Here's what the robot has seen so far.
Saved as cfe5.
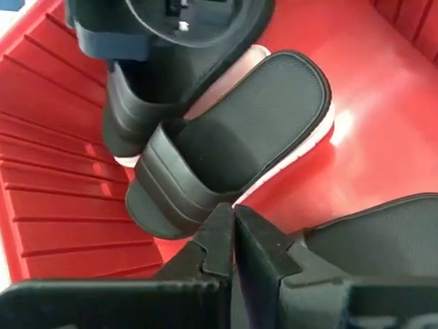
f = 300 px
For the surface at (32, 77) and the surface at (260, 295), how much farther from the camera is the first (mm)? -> 254 mm
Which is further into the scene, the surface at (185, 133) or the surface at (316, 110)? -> the surface at (185, 133)
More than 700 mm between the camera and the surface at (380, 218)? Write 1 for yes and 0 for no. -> 0
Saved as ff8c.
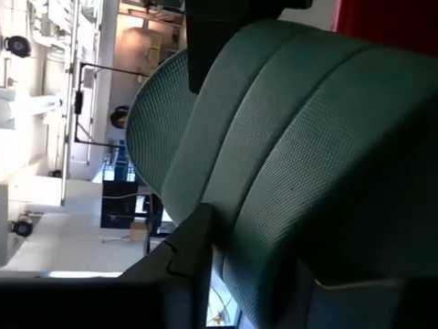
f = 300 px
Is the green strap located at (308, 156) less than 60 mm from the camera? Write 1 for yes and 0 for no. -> 0
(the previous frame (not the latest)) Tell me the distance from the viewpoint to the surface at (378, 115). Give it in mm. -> 333 mm
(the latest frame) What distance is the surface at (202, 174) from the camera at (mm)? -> 110 mm
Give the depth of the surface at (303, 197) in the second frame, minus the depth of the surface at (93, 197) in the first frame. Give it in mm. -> -260 mm
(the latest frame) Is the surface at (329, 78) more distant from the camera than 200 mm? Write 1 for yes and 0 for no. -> 0
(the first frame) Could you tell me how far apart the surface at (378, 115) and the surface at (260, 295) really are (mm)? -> 321 mm
